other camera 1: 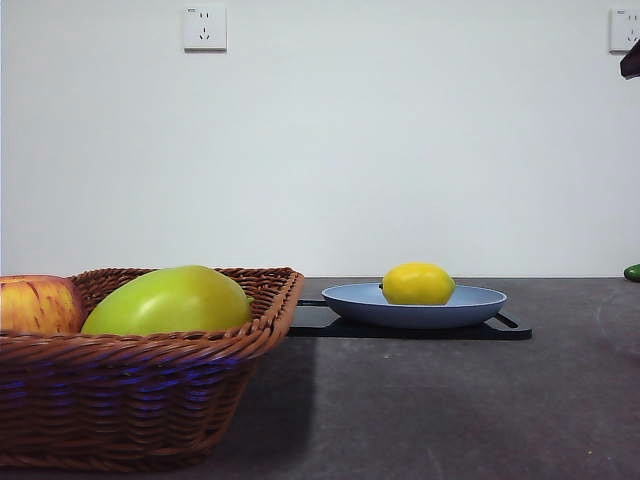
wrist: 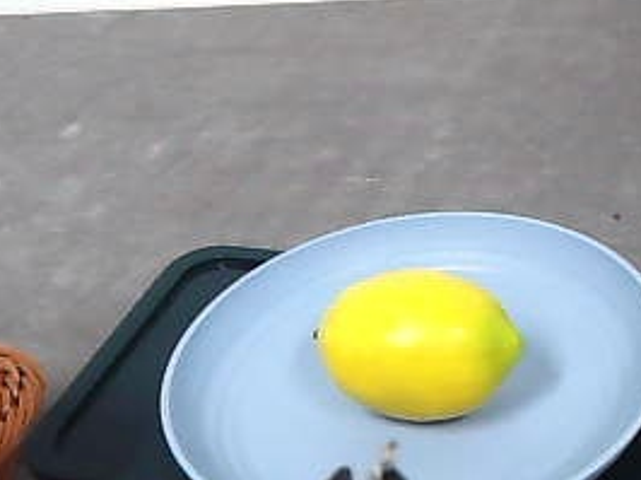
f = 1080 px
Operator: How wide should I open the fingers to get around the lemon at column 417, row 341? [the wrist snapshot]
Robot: Probably around 6.6 cm.
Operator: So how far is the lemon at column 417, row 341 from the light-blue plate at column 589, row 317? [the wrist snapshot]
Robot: Close to 9.2 cm.
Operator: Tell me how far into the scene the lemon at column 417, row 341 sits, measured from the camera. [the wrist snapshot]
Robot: Somewhere near 38.5 cm.
